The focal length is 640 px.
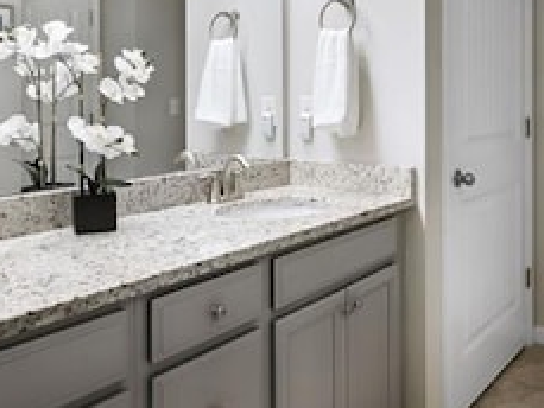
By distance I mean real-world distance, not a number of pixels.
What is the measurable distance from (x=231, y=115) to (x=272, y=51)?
12.1 inches

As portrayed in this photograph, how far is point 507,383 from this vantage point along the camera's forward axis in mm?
2776

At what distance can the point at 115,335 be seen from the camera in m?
1.28

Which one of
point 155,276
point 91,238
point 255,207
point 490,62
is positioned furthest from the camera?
point 490,62

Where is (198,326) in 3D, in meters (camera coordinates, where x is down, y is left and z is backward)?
(0.25, 0.15, -1.45)

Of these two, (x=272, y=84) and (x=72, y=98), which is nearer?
(x=72, y=98)

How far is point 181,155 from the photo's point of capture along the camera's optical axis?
2.10 meters

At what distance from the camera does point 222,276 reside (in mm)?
1493

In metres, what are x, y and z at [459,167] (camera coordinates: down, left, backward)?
(-0.15, -0.70, -2.33)

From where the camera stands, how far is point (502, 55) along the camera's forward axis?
2627mm

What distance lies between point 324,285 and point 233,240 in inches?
14.1

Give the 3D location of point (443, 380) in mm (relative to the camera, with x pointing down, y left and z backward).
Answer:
(588, -598, -2298)

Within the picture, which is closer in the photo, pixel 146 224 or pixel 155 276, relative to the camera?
pixel 155 276

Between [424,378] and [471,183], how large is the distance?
28.3 inches

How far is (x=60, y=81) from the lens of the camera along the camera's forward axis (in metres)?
1.70

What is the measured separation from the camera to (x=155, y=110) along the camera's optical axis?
1994 mm

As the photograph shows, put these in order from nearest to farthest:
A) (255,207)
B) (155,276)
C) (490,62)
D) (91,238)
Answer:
(155,276) → (91,238) → (255,207) → (490,62)

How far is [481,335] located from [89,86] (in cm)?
181

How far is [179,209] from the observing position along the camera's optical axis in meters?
2.05

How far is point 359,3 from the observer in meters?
2.16

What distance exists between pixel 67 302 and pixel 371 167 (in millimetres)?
1294

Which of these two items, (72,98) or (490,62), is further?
(490,62)

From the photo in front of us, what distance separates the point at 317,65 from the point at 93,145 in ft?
2.84
